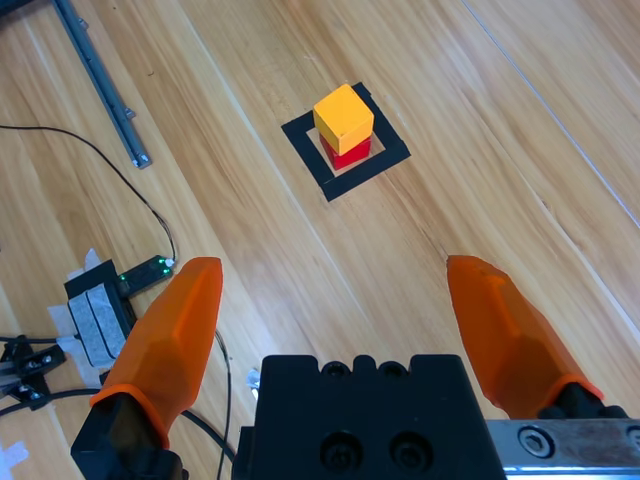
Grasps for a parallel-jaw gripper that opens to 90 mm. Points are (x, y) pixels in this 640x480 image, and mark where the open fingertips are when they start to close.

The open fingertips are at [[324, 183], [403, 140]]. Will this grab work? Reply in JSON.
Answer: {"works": false, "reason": "misses"}

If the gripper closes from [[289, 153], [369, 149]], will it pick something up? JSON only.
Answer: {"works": false, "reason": "slips"}

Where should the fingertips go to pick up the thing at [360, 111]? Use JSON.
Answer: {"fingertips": [[319, 98], [367, 158]]}

